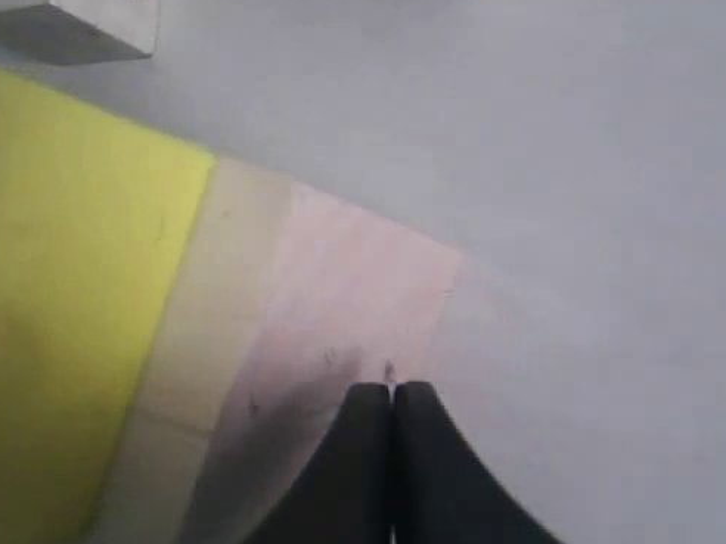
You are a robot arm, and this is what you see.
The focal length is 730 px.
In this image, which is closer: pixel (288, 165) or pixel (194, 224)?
pixel (194, 224)
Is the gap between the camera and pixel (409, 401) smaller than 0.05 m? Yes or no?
no
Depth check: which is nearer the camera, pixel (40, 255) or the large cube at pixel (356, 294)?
pixel (40, 255)
